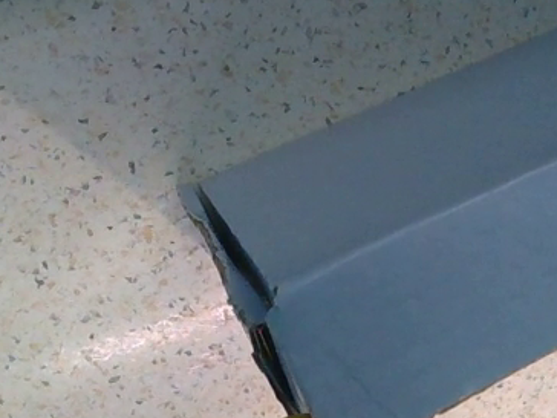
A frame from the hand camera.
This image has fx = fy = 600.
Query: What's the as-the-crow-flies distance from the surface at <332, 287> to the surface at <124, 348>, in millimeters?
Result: I'd say 159 millimeters.
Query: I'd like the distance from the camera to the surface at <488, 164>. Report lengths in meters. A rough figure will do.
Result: Depth: 0.11 meters.
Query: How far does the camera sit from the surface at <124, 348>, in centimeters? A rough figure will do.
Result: 23 centimeters from the camera.
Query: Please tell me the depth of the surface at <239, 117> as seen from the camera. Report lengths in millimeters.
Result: It's 217 millimeters away.
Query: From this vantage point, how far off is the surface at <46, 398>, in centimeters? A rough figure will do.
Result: Depth: 22 centimeters.
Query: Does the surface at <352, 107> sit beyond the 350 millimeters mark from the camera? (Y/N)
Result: N.
